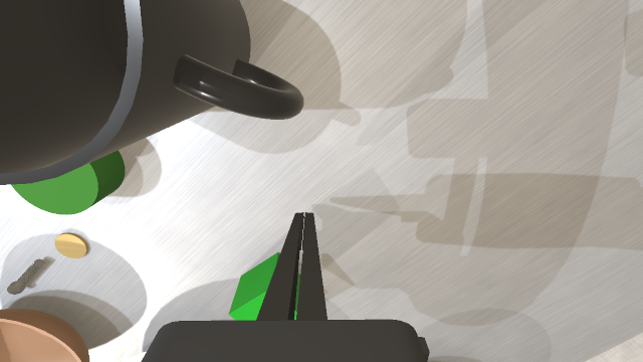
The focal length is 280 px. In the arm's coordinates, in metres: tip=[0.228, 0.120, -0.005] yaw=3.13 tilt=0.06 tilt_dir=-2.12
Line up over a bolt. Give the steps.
Bolt: at (25, 278)
Where the gripper would land: (305, 199)
Error right in the picture ~ -0.209 m
Error up in the picture ~ -0.056 m
Picture right, in the arm's axes = (cos(yaw), sin(yaw)) = (cos(3.13), sin(3.13)) = (-1.000, 0.012)
Picture up, in the arm's axes = (-sin(yaw), cos(yaw)) = (-0.012, -1.000)
Move = error right * picture right + error up * picture up = -0.209 * (-1.000, 0.012) + (-0.056) * (-0.012, -1.000) = (0.210, 0.053) m
Target = tip + move = (0.228, 0.120) + (0.210, 0.053) = (0.438, 0.173) m
Distance to move = sqrt(0.210**2 + 0.053**2) = 0.217 m
Lined up before moving (within 0.02 m)? 0.217 >= 0.02, so no
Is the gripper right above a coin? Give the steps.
Coin: at (71, 245)
Where the gripper would land: (305, 199)
Error right in the picture ~ -0.172 m
Error up in the picture ~ -0.032 m
Picture right, in the arm's axes = (cos(yaw), sin(yaw)) = (cos(3.13), sin(3.13)) = (-1.000, 0.012)
Picture up, in the arm's axes = (-sin(yaw), cos(yaw)) = (-0.012, -1.000)
Move = error right * picture right + error up * picture up = -0.172 * (-1.000, 0.012) + (-0.032) * (-0.012, -1.000) = (0.172, 0.030) m
Target = tip + move = (0.228, 0.120) + (0.172, 0.030) = (0.400, 0.150) m
Distance to move = sqrt(0.172**2 + 0.030**2) = 0.175 m
Lined up (within 0.02 m)? 0.175 >= 0.02, so no
